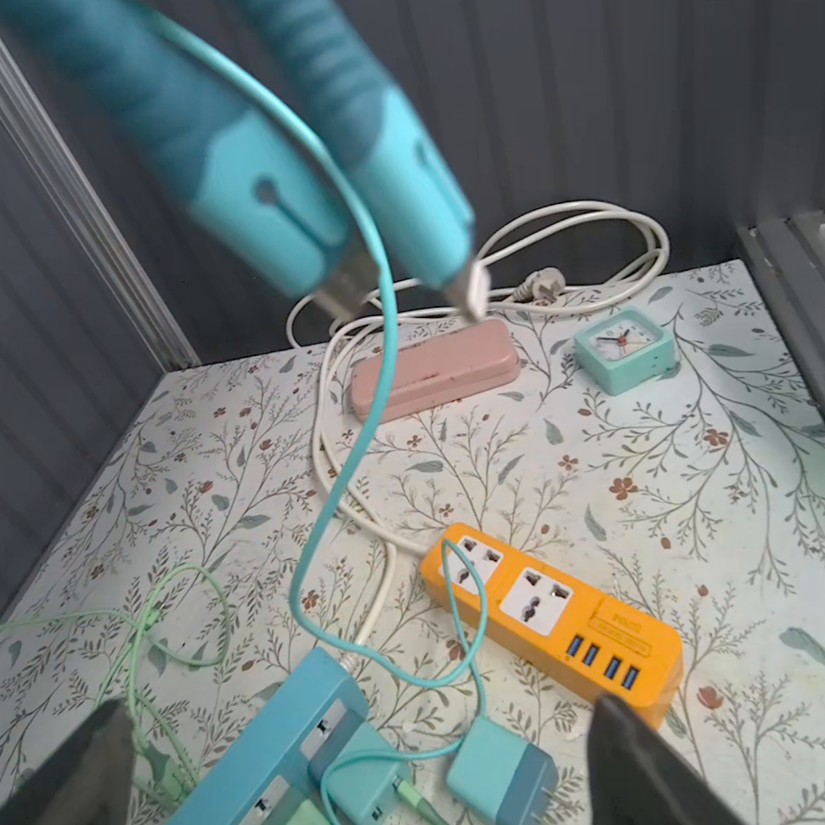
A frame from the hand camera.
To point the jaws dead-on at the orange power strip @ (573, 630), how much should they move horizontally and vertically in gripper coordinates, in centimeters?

Move the gripper 12.6 cm right and 17.2 cm down.

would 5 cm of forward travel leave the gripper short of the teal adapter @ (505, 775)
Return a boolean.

true

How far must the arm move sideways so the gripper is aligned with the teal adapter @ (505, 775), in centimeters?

7.7 cm right, roughly.

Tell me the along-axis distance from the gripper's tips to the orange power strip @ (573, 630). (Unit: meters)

0.177 m ahead.

